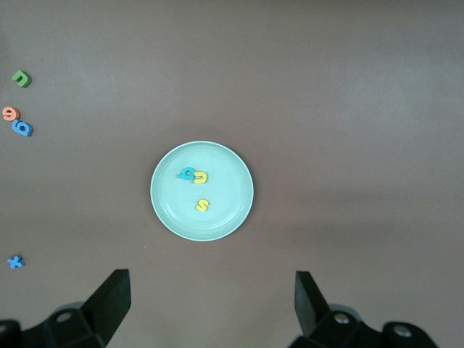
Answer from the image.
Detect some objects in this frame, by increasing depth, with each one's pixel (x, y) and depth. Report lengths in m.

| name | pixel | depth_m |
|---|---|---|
| green letter | [24, 80] | 0.517 |
| orange letter | [9, 114] | 0.528 |
| yellow letter | [202, 175] | 0.553 |
| yellow letter | [203, 204] | 0.563 |
| turquoise plate | [213, 209] | 0.568 |

